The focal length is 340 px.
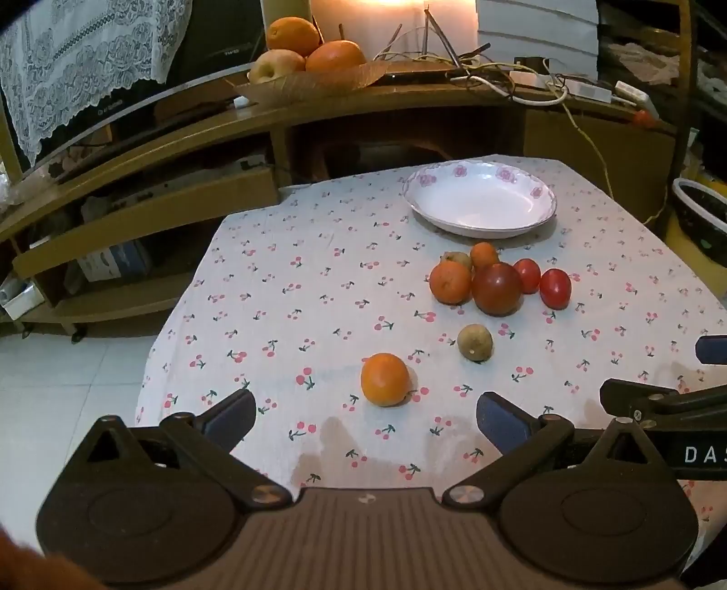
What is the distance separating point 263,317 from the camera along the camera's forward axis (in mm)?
296

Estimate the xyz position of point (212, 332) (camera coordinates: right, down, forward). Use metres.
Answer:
(-0.139, 0.016, 0.285)

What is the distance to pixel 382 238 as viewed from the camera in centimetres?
36.7

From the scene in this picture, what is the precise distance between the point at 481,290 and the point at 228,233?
1.083 feet

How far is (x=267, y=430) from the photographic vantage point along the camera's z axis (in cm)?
21.3

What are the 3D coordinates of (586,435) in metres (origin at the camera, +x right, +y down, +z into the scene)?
(0.065, 0.036, 0.079)

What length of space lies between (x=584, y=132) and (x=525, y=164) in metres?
0.163

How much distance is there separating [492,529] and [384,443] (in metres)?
0.160

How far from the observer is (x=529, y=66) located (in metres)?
0.537

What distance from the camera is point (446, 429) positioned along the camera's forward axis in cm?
20.4

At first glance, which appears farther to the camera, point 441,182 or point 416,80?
point 416,80

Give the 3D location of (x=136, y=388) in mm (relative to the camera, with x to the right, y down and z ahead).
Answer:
(-472, 154, 571)

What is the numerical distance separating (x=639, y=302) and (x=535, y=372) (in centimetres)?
15.4

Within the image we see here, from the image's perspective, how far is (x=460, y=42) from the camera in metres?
0.629

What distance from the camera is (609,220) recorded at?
34.9cm

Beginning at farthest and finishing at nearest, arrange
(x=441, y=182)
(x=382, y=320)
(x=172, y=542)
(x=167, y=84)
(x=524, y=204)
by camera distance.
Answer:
(x=167, y=84)
(x=441, y=182)
(x=524, y=204)
(x=382, y=320)
(x=172, y=542)

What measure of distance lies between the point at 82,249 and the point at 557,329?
749 mm

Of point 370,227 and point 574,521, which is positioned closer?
point 574,521

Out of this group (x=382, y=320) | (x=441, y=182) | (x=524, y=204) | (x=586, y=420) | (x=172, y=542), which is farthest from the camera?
(x=441, y=182)

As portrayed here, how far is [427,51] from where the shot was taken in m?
0.665

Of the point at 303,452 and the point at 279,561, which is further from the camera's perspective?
the point at 303,452

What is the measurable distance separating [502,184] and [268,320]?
13.54 inches

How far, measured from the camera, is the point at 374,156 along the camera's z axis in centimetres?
56.5
